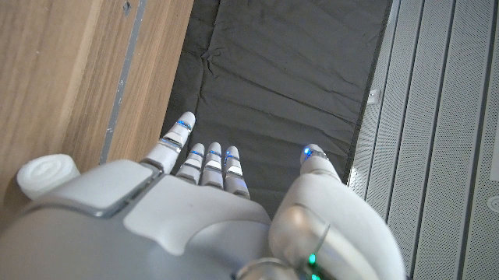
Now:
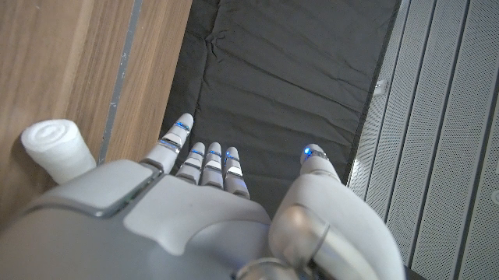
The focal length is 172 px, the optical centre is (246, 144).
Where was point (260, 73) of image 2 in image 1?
[255, 88]
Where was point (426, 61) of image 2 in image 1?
[416, 72]
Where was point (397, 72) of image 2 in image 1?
[388, 82]
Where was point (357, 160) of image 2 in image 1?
[354, 167]
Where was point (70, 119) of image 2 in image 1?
[66, 152]
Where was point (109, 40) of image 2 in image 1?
[106, 70]
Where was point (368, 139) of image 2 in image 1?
[364, 147]
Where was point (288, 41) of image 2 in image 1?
[282, 56]
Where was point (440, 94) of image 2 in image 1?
[431, 103]
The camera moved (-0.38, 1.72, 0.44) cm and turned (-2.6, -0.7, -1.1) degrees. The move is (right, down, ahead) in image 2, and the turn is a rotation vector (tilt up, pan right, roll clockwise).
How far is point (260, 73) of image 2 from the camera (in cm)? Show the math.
Match in image 1: (255, 88)
Lens distortion: small, but non-square pixels can throw off triangulation
Depth by eye ≈ 66.1 cm
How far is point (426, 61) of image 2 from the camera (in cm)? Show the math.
Match in image 1: (416, 72)
Lens distortion: small, but non-square pixels can throw off triangulation
Depth by eye ≈ 121.9 cm
